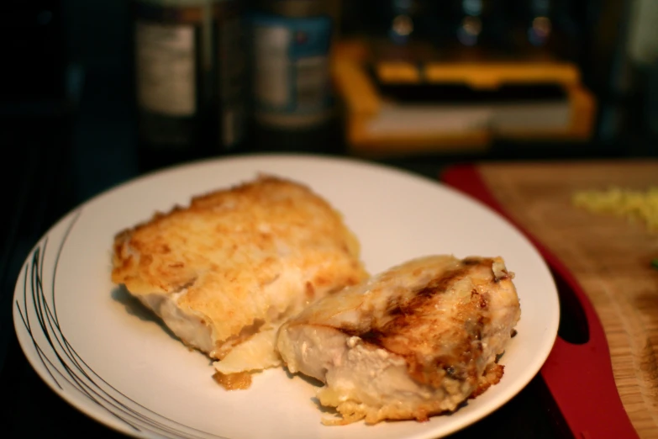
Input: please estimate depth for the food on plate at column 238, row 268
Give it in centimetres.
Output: 52.0 cm.
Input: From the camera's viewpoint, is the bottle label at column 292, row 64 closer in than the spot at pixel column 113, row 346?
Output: No.
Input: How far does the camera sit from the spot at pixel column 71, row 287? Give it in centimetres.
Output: 53.3 cm.
